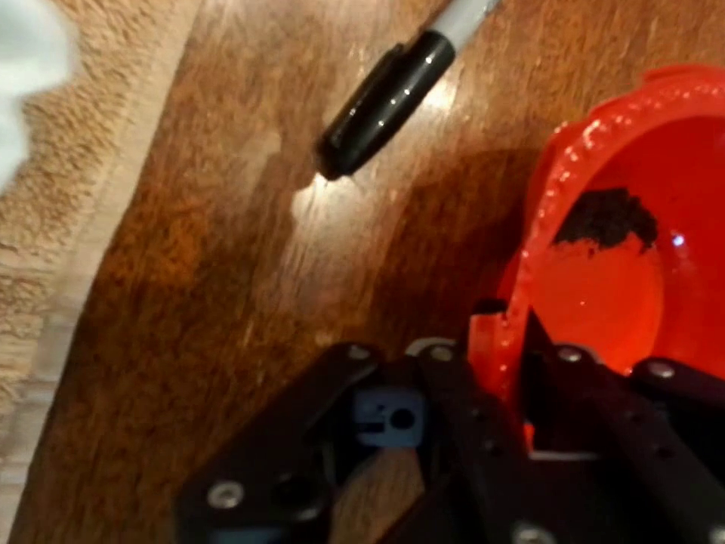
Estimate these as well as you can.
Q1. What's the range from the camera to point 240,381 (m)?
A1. 0.159

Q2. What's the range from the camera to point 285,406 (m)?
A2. 0.107

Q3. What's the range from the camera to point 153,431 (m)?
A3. 0.151

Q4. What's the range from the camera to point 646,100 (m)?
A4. 0.134

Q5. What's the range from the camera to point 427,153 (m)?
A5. 0.177

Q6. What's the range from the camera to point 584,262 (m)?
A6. 0.187

